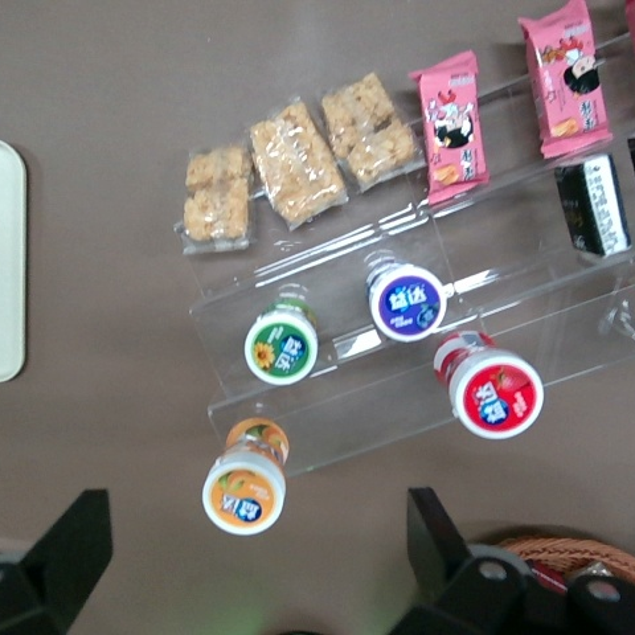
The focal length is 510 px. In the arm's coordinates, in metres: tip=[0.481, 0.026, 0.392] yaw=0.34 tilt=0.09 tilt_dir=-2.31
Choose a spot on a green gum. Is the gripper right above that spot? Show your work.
Green gum: at (281, 344)
Spot straight below the gripper: (308, 337)
Gap right in the picture: about -0.021 m
Gap up in the picture: about -0.005 m
Picture right, in the arm's axes = (cos(yaw), sin(yaw)) = (cos(0.34), sin(0.34)) = (0.943, 0.333)
Picture up, in the arm's axes = (-sin(yaw), cos(yaw)) = (-0.333, 0.943)
Move = gap right * picture right + gap up * picture up = -0.021 * (0.943, 0.333) + (-0.005) * (-0.333, 0.943) = (-0.018, -0.012) m
New position = tip + move = (0.481, 0.026) + (-0.018, -0.012) = (0.463, 0.014) m
Distance to move = sqrt((-0.018)^2 + (-0.012)^2) = 0.022 m
Lined up (within 0.02 m)? 0.022 >= 0.02, so no
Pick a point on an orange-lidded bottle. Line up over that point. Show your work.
Orange-lidded bottle: at (246, 486)
Spot straight below the gripper: (308, 337)
Gap right in the picture: about -0.038 m
Gap up in the picture: about -0.087 m
Picture right, in the arm's axes = (cos(yaw), sin(yaw)) = (cos(0.34), sin(0.34)) = (0.943, 0.333)
Picture up, in the arm's axes = (-sin(yaw), cos(yaw)) = (-0.333, 0.943)
Move = gap right * picture right + gap up * picture up = -0.038 * (0.943, 0.333) + (-0.087) * (-0.333, 0.943) = (-0.007, -0.095) m
New position = tip + move = (0.481, 0.026) + (-0.007, -0.095) = (0.474, -0.069) m
Distance to move = sqrt((-0.007)^2 + (-0.095)^2) = 0.095 m
Lined up already (within 0.02 m)? 0.095 >= 0.02, so no
